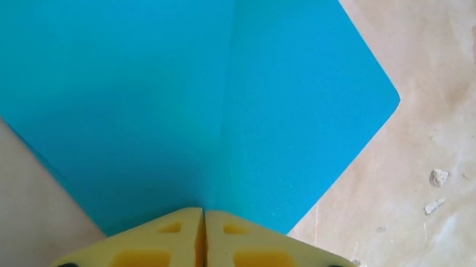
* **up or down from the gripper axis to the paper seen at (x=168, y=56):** up
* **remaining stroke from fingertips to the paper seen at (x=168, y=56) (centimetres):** 2.0
